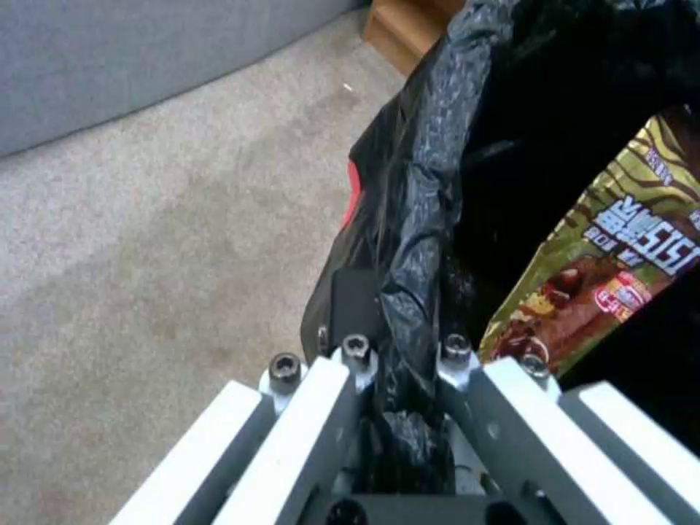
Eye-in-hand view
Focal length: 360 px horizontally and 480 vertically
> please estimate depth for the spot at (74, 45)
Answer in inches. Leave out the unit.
16.4
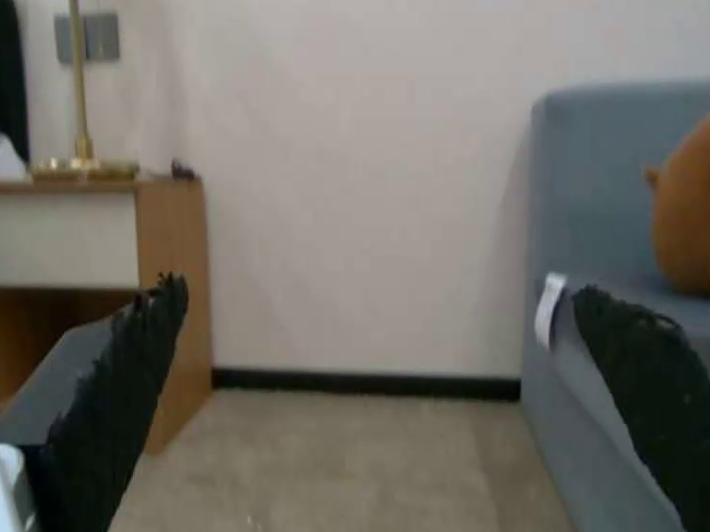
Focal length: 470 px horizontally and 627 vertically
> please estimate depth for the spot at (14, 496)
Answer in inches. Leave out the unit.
2.5
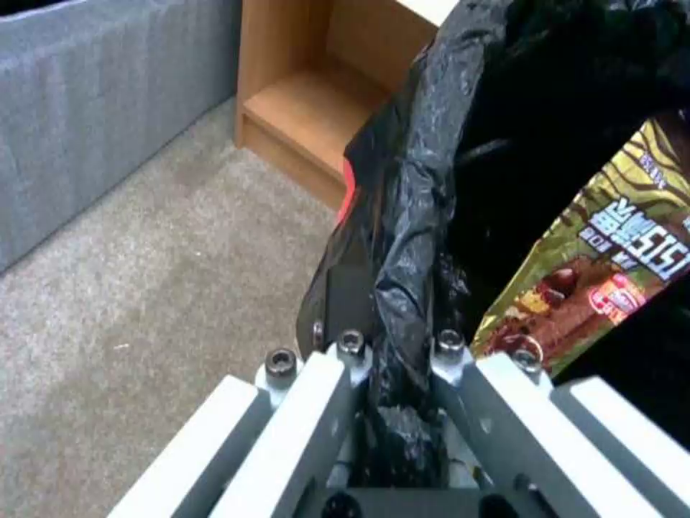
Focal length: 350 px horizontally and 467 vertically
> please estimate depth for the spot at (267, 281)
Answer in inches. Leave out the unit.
19.6
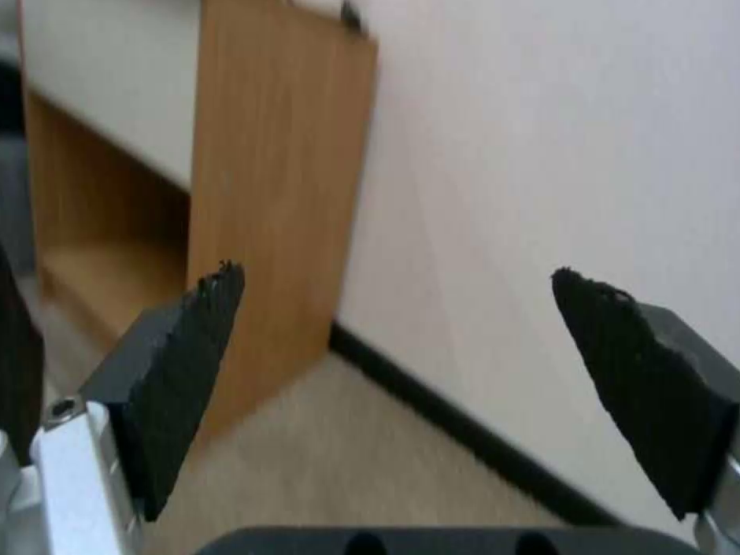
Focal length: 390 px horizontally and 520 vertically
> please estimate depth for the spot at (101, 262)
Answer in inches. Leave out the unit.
25.7
